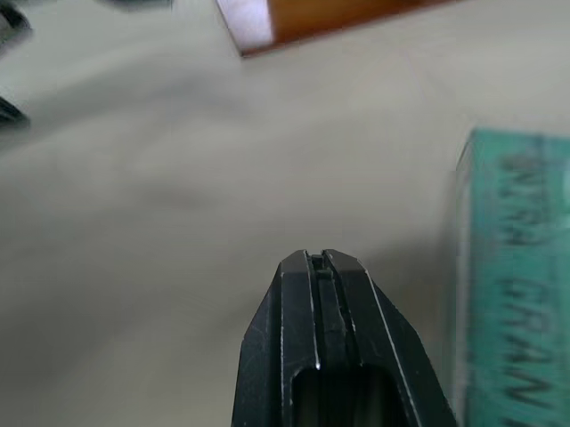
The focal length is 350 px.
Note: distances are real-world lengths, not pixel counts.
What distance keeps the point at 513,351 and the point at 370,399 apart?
68 millimetres

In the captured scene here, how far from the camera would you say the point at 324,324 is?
6.4cm

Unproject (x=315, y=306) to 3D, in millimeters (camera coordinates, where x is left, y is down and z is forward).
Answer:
(-7, 18, 67)

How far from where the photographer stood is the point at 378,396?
6.0cm

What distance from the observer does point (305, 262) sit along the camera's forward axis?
8.1cm

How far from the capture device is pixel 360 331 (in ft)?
0.21

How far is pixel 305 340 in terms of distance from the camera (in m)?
0.06

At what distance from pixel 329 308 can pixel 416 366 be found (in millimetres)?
18

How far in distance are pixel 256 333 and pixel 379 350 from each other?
2.2cm

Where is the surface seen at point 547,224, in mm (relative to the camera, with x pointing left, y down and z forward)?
(-97, 4, 126)

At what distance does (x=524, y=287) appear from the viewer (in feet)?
0.37

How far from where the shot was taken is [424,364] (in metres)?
0.06

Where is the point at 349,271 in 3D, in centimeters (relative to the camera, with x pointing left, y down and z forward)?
(-1.5, 1.3, 7.6)

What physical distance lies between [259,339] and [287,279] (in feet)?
0.05

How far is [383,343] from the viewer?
0.06 meters

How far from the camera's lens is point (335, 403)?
60 mm
